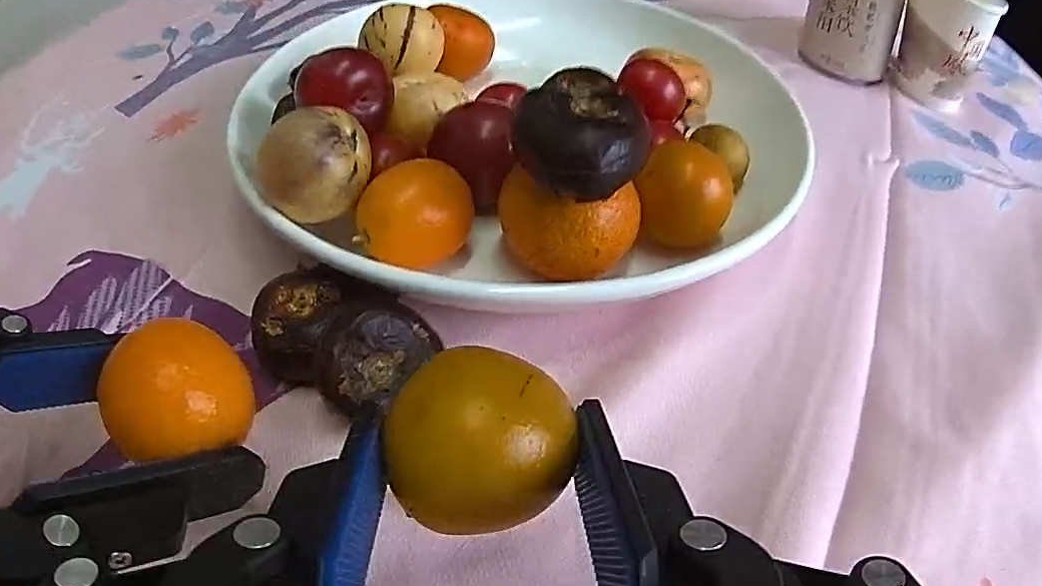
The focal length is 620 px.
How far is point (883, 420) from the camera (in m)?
0.167
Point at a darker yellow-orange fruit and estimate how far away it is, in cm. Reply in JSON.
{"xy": [479, 438], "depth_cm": 10.4}
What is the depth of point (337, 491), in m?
0.090
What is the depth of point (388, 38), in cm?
25.9
